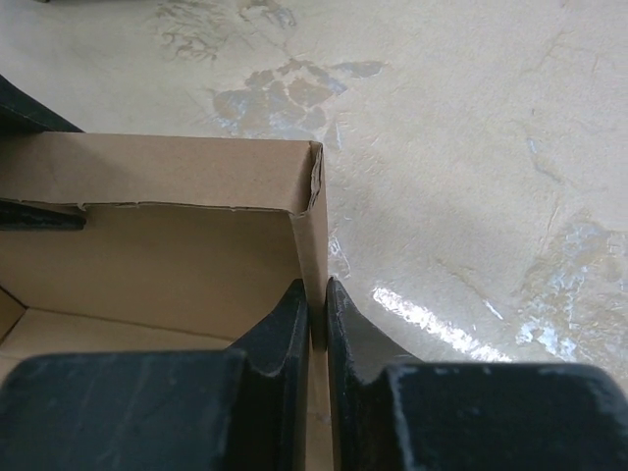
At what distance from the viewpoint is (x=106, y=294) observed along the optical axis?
19.9 cm

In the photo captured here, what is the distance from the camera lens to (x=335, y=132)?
0.243 metres

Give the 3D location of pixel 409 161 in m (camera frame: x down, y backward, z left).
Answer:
(-0.048, -0.230, -0.052)

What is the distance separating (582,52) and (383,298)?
7.72 inches

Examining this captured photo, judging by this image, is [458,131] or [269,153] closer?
[269,153]

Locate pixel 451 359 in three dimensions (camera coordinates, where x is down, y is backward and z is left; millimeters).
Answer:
(10, -33, -11)

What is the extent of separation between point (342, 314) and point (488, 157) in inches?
6.49

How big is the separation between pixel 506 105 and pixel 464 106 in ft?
0.081

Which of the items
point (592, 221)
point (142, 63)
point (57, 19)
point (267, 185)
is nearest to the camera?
point (267, 185)

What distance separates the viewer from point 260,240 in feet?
0.453

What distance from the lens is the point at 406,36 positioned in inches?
10.09

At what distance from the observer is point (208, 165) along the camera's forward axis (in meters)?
0.106

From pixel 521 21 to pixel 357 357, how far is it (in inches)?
10.55

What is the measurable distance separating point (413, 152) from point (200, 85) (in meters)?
0.155

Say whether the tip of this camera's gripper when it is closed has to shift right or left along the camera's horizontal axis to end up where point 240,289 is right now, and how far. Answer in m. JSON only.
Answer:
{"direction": "left", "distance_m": 0.034}

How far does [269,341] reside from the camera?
8.5 centimetres

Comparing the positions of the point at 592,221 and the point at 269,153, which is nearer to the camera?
the point at 269,153

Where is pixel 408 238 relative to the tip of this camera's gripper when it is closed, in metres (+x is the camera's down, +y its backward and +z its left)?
(-0.019, -0.067, -0.050)

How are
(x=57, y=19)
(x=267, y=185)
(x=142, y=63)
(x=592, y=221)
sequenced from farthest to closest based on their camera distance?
(x=57, y=19) → (x=142, y=63) → (x=592, y=221) → (x=267, y=185)

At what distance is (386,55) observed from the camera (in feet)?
0.834

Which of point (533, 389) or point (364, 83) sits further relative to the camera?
point (364, 83)

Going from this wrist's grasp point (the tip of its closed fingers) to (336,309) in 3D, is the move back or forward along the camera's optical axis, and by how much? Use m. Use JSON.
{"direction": "back", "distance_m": 0.041}

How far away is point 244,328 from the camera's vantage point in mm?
199

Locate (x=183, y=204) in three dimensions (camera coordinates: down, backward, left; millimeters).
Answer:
(-10, -101, 36)

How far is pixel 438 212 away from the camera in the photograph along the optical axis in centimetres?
21.8

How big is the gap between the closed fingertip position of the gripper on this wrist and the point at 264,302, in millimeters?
36
